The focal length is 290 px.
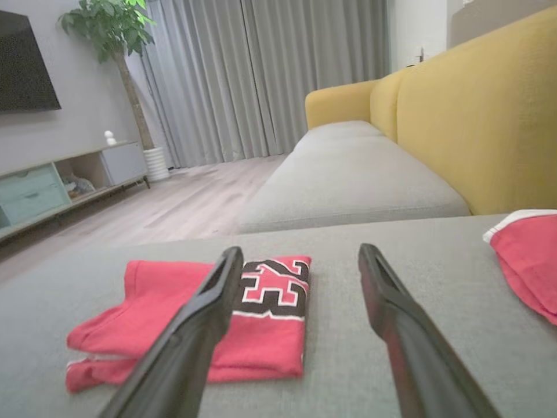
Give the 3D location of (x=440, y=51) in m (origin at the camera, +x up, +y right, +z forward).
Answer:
(0.892, 0.913, 1.614)

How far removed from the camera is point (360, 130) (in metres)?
1.808

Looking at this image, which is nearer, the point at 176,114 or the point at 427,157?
the point at 427,157

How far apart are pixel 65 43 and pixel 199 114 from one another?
147.6 cm

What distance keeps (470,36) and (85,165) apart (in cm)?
291.1

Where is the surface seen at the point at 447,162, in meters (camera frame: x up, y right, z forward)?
(0.127, 0.461, 0.765)

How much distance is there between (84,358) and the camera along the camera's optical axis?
10.74 inches

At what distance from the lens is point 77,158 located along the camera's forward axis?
8.563 feet

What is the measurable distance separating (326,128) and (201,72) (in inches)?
86.83

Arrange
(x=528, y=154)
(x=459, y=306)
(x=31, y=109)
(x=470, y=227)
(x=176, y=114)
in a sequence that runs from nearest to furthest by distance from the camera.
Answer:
1. (x=459, y=306)
2. (x=470, y=227)
3. (x=528, y=154)
4. (x=31, y=109)
5. (x=176, y=114)

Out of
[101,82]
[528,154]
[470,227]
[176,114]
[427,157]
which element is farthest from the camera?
[176,114]

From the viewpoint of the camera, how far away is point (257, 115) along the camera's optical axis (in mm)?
3727

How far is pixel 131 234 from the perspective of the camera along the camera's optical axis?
182.1cm

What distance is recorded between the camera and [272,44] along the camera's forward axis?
11.245 ft

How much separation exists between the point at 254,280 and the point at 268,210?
1.414ft

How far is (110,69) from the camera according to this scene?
3238 millimetres

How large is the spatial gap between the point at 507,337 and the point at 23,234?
9.680 ft

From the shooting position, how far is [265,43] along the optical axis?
135.34 inches

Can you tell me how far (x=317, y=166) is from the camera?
967 mm

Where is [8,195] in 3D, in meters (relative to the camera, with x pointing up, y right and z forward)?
(0.084, -1.672, 1.834)

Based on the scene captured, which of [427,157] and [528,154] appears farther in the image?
[427,157]

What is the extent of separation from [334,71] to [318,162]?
2.820m

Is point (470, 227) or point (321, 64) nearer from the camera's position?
point (470, 227)
